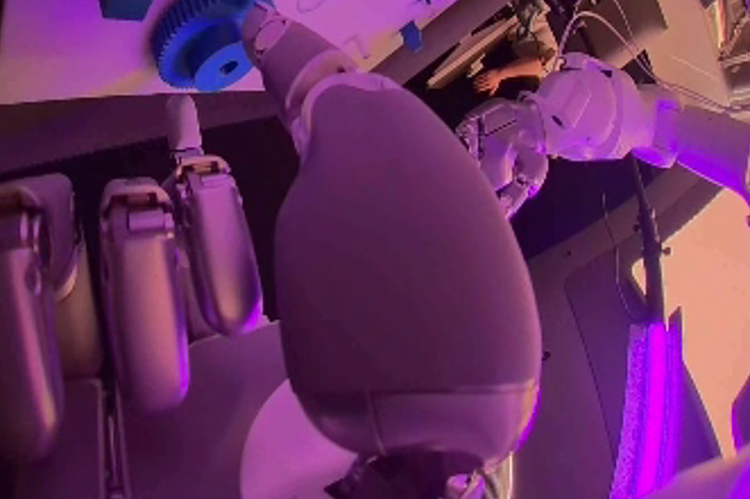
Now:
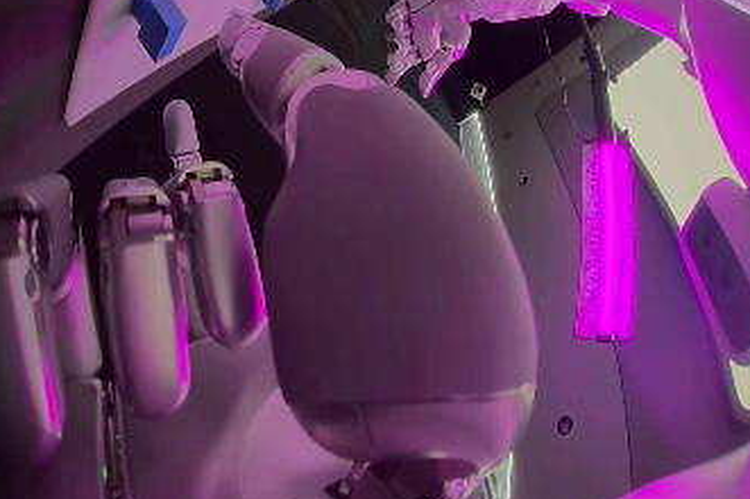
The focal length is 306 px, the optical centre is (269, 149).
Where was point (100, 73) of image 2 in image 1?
[46, 40]
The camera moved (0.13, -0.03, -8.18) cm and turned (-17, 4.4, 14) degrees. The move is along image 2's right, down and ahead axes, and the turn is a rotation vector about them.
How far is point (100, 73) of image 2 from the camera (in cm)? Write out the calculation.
In image 1: (46, 40)
Lens distortion: too large to triangulate
Estimated depth: about 15.8 cm
